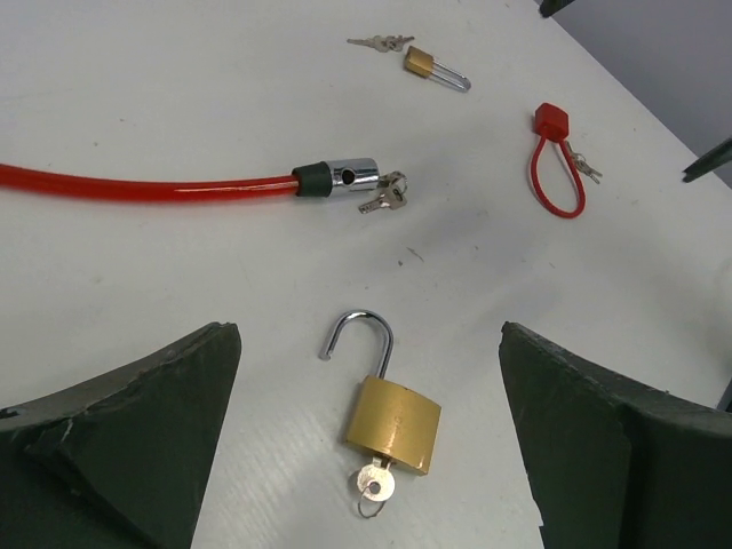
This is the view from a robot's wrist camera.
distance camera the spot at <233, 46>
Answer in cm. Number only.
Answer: 36.9
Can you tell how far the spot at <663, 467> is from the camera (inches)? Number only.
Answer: 2.6
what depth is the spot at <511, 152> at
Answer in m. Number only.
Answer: 0.433
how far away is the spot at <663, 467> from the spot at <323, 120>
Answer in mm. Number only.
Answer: 345
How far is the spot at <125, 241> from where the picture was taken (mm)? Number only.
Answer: 254
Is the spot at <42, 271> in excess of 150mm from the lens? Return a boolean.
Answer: True
